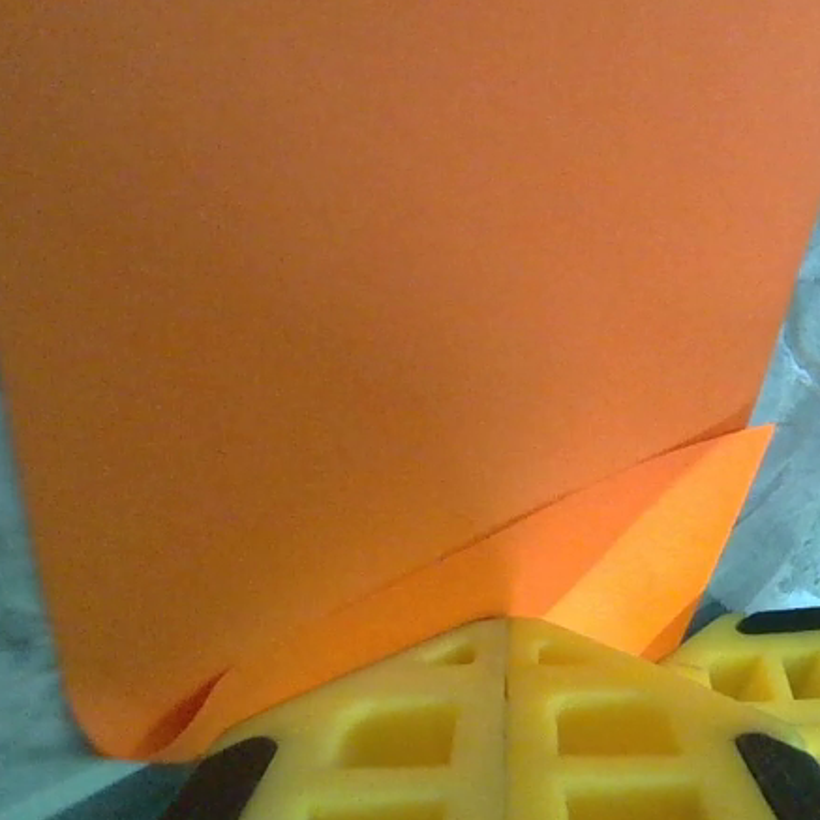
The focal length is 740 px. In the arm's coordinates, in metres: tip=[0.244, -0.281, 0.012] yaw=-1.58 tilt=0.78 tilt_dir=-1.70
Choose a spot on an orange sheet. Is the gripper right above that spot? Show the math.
Orange sheet: at (379, 239)
Spot straight below the gripper: (493, 655)
Gap right in the picture ≈ -0.013 m
Gap up in the picture ≈ 0.059 m
Picture right, in the arm's axes = (cos(yaw), sin(yaw)) = (cos(-1.58), sin(-1.58)) = (-0.009, -1.000)
Picture up, in the arm's axes = (-sin(yaw), cos(yaw)) = (1.000, -0.009)
Move = gap right * picture right + gap up * picture up = -0.013 * (-0.009, -1.000) + 0.059 * (1.000, -0.009) = (0.059, 0.012) m
Target = tip + move = (0.244, -0.281) + (0.059, 0.012) = (0.303, -0.269) m
Distance to move = sqrt(0.059^2 + 0.012^2) = 0.060 m
Lined up (within 0.02 m)? 0.060 >= 0.02, so no
